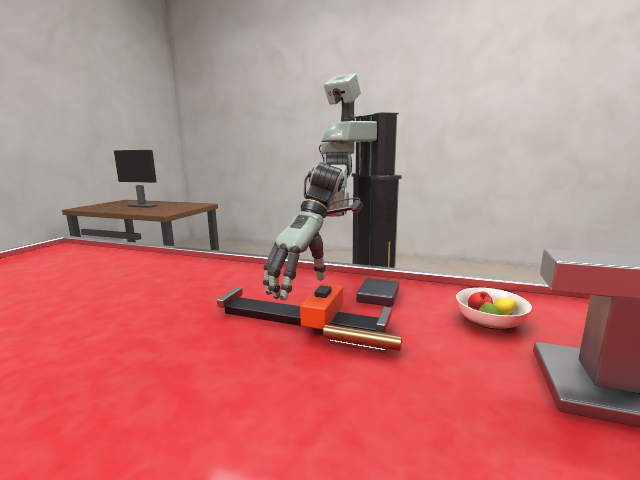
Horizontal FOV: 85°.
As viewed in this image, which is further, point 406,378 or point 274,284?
point 274,284

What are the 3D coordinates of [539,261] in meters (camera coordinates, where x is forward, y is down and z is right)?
(3.738, 0.229, 2.334)

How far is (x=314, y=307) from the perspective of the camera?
0.756 m

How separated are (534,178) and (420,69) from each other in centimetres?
162.2

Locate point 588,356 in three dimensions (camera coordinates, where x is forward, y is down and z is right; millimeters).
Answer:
(597, 198, 456)

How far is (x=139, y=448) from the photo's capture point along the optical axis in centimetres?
49.3

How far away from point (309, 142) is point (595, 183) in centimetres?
300.1

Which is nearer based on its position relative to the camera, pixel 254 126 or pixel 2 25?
pixel 2 25

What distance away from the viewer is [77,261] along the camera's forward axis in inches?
52.95

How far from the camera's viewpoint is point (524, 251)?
3.764 meters

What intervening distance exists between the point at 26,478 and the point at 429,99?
4.036 meters

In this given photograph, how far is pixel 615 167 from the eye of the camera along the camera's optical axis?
10.909 feet

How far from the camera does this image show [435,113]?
12.258 feet

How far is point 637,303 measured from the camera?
0.521 metres

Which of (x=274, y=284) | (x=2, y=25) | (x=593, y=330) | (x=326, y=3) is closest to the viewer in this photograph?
(x=593, y=330)

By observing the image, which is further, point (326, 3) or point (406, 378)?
point (326, 3)

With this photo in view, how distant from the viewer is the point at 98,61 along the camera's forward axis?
3707 millimetres

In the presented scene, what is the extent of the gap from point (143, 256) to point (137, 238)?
1687 millimetres

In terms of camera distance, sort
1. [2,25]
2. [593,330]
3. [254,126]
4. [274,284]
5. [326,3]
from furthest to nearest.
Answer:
1. [254,126]
2. [326,3]
3. [2,25]
4. [274,284]
5. [593,330]

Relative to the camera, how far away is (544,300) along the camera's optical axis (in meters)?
0.947

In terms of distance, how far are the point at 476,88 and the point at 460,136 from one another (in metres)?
0.477

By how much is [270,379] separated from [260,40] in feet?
14.632

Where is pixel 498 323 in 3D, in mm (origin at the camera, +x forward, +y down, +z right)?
(766, 182, 389)
